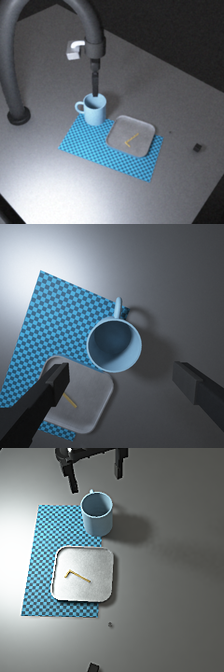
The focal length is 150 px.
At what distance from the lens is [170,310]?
0.331 meters

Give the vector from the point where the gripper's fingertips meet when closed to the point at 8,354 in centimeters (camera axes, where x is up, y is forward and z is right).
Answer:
(-0.6, 19.3, -24.6)

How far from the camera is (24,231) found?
0.300 m

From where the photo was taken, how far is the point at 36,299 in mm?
320

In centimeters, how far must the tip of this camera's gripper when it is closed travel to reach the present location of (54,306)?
24.1

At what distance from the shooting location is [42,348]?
338 mm

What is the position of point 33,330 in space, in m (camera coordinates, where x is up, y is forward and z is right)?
(0.013, 0.331, -0.173)

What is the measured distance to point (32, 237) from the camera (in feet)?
0.991

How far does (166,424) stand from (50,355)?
0.335 m

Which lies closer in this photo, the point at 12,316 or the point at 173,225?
the point at 173,225

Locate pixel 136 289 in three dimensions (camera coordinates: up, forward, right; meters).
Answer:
(0.100, 0.322, 0.053)

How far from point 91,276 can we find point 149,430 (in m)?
0.399

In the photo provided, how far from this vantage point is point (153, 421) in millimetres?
378

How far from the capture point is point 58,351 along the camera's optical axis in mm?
340

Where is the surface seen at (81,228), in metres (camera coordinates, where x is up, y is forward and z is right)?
(0.217, 0.301, -0.061)

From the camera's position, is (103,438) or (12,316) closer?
(12,316)

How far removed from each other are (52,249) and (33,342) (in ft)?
0.657

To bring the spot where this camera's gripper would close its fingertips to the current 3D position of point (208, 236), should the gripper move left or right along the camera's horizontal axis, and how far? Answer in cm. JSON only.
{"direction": "right", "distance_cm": 19.0}

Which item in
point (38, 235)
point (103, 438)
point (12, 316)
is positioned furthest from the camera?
point (103, 438)

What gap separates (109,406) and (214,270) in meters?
0.388

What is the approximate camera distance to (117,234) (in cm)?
30.4

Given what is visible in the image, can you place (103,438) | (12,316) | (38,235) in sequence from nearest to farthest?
(38,235), (12,316), (103,438)

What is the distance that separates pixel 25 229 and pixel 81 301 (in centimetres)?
17.7

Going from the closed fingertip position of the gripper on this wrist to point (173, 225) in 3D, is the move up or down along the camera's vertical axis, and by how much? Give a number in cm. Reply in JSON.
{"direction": "up", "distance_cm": 26.0}

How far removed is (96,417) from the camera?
36.7 centimetres

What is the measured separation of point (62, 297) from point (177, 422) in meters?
0.410
